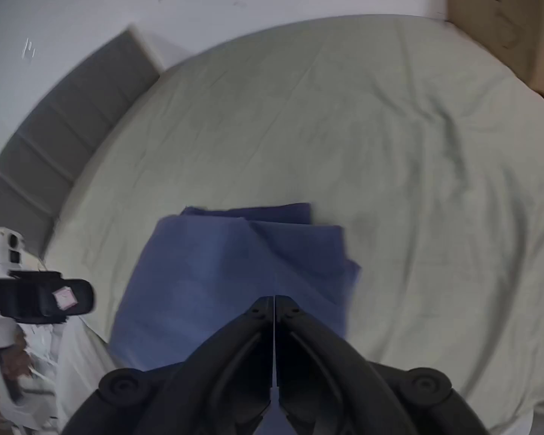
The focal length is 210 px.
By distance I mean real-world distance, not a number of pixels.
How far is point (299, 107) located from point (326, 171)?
144 millimetres

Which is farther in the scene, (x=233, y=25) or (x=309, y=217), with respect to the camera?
(x=233, y=25)

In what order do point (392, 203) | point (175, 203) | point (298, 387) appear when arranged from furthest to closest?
point (175, 203)
point (392, 203)
point (298, 387)

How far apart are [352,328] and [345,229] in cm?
9.2

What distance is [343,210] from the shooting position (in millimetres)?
211

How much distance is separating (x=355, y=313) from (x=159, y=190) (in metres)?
0.339

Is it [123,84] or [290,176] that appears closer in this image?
[290,176]

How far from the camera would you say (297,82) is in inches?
13.95

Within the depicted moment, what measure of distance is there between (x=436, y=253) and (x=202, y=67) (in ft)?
2.764

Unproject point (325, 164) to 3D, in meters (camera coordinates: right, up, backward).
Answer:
(0.064, 0.064, -0.245)

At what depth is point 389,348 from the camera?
13.9cm

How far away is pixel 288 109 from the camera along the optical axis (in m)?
0.319

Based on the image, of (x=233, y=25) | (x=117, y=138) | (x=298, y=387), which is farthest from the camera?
(x=233, y=25)

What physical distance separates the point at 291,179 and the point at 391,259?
0.468ft

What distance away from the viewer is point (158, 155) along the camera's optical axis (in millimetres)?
392

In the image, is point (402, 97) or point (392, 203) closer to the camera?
point (392, 203)

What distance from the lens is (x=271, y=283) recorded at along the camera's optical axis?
171 millimetres

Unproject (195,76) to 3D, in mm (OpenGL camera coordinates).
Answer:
(-258, 473, -590)

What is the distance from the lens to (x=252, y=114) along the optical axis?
0.344 meters

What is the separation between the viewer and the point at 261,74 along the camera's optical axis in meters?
0.422

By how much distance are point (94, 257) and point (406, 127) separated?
0.564 metres

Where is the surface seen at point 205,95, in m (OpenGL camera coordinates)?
(-0.168, 0.304, -0.463)

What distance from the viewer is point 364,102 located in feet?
0.898
